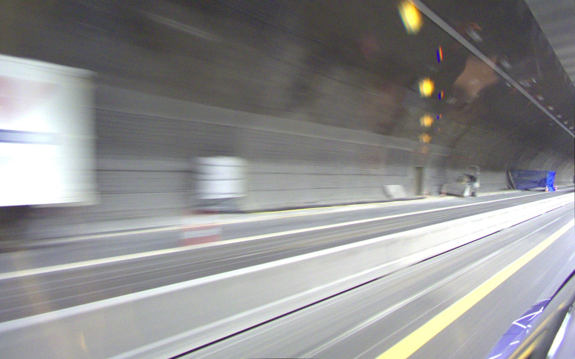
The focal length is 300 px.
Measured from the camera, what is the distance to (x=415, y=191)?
65.2 feet

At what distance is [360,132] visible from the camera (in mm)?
15724

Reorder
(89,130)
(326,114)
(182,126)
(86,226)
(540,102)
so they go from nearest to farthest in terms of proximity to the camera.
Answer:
(86,226), (89,130), (182,126), (326,114), (540,102)

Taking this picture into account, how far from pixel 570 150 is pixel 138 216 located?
7124 centimetres

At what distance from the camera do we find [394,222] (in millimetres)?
9500

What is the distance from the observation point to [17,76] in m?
4.61

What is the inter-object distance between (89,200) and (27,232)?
1690 millimetres

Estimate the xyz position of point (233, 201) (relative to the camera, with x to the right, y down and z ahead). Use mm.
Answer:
(-1792, 860, 10540)

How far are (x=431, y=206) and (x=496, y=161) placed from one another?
2409 centimetres

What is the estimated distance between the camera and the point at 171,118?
31.4 feet

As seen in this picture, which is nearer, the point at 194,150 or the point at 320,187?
the point at 194,150

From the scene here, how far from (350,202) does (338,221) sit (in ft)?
16.0

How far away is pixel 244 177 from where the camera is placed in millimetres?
11601

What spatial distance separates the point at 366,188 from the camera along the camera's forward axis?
1673 centimetres

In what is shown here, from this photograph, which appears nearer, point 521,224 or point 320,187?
point 521,224

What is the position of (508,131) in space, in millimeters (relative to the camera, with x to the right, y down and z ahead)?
(21376, -4111, 28326)

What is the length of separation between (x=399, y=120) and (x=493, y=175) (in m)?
22.2

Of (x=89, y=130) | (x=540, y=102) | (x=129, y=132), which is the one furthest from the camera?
(x=540, y=102)

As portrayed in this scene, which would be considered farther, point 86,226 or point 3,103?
point 86,226

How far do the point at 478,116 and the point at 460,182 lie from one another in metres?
4.88

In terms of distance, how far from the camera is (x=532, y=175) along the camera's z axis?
3556 centimetres

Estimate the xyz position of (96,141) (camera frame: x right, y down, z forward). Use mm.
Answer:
(-5305, -961, 8431)

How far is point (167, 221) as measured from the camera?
335 inches
